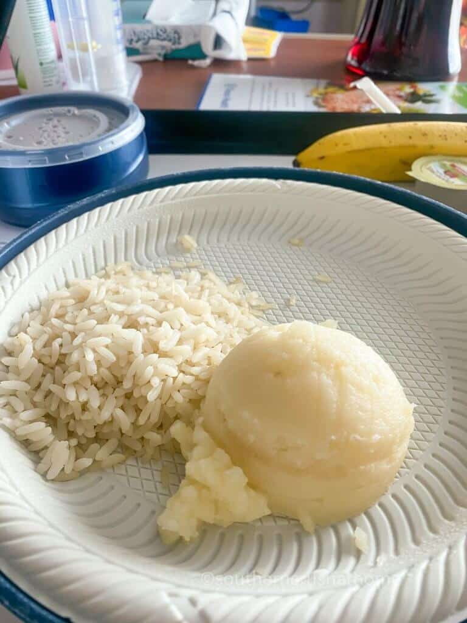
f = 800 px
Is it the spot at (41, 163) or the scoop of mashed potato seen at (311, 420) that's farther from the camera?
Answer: Probably the spot at (41, 163).
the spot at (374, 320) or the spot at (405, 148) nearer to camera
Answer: Should be the spot at (374, 320).
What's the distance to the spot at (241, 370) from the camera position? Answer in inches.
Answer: 11.7 inches from the camera.
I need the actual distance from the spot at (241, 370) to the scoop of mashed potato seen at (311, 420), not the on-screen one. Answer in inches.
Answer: It's about 1.3 inches.
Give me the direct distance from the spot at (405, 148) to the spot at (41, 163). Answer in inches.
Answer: roughly 6.9 inches
